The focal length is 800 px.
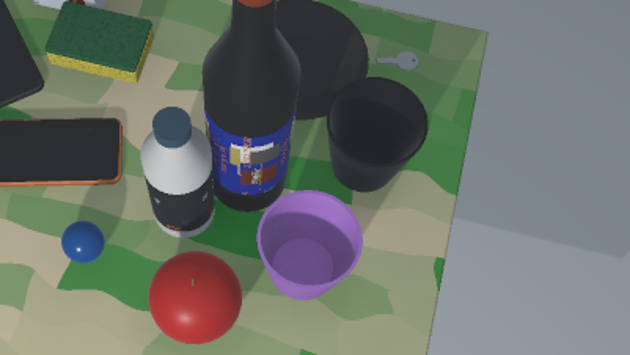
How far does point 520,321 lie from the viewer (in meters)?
1.707

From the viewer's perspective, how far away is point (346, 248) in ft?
2.357

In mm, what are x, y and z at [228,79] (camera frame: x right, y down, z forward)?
(-64, -71, 591)

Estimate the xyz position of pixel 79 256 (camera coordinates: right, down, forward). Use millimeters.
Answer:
(-214, 72, 708)

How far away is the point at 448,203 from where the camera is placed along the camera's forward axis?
0.797 meters

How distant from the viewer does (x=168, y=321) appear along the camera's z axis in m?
0.658

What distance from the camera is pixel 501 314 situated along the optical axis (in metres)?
1.709

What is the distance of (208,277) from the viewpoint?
0.664m

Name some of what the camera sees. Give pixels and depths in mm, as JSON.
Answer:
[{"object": "cup", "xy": [374, 131], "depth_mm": 809}, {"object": "ball", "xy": [82, 241], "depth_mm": 704}, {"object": "bottle", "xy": [178, 173], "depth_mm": 643}]

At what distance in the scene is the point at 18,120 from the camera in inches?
30.85

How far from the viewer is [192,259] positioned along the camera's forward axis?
2.208ft
